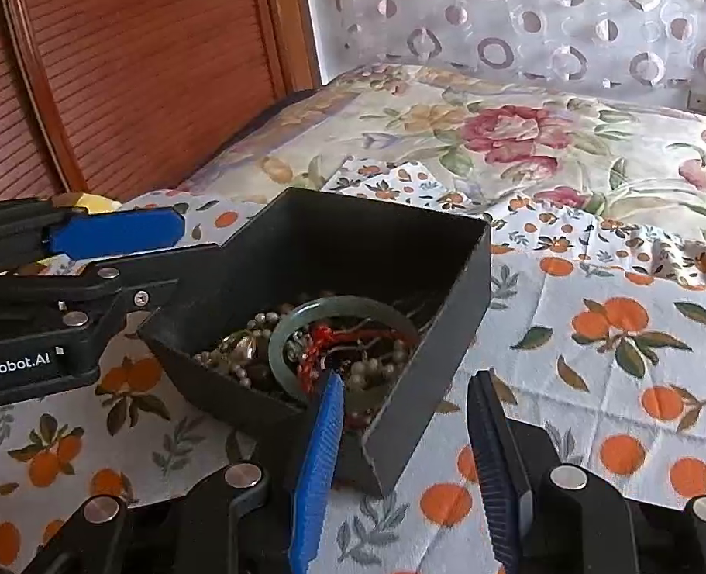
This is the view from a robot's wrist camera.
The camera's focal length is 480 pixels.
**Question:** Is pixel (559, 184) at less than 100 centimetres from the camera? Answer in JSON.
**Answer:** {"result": true}

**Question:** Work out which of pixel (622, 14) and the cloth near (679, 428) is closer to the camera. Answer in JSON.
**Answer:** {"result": "cloth near (679, 428)"}

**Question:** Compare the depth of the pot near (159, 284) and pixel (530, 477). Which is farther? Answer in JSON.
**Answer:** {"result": null}

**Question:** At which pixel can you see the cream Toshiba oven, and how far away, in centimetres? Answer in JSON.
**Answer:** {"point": null, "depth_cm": null}

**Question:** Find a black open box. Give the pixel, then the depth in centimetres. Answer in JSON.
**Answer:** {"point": [454, 335], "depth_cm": 20.7}

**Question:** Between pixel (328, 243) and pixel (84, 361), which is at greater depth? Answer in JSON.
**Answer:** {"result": "pixel (328, 243)"}

